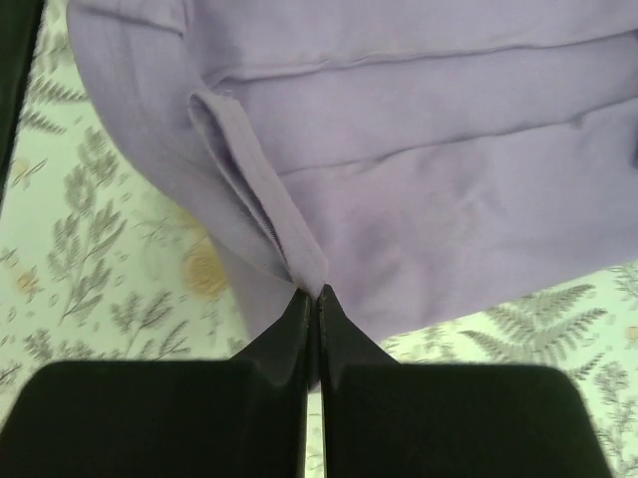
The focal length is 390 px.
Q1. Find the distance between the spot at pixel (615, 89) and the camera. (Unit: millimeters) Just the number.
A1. 250

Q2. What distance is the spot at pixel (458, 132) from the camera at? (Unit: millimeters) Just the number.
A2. 239

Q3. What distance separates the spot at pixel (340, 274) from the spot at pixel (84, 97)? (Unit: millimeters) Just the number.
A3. 174

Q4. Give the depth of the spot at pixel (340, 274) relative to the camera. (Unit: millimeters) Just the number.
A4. 227

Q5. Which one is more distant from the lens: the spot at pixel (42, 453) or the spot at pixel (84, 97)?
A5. spot at pixel (84, 97)

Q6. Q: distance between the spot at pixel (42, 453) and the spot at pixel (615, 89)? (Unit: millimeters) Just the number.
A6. 327

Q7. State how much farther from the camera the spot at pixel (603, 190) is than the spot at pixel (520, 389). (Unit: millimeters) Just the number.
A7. 215

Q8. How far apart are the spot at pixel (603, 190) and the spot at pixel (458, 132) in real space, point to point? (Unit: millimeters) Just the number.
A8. 103

